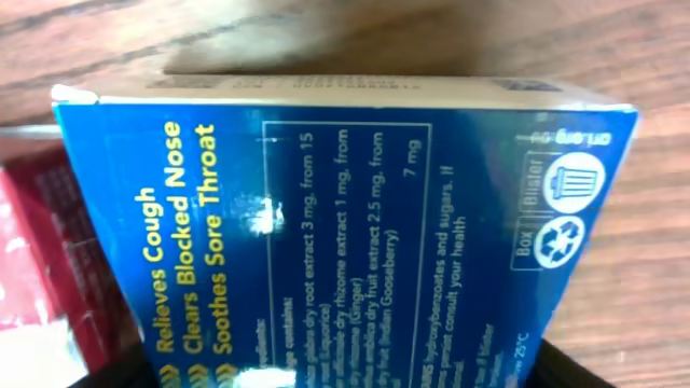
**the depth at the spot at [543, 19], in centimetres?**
Maybe 7.1 centimetres.

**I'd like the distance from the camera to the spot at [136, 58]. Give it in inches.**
2.9 inches from the camera.

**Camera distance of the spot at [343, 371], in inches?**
I'd say 2.4 inches.

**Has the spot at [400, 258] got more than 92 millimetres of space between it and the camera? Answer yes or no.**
no

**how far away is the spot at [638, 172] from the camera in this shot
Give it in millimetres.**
85 millimetres from the camera.

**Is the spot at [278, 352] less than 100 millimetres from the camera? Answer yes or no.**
yes

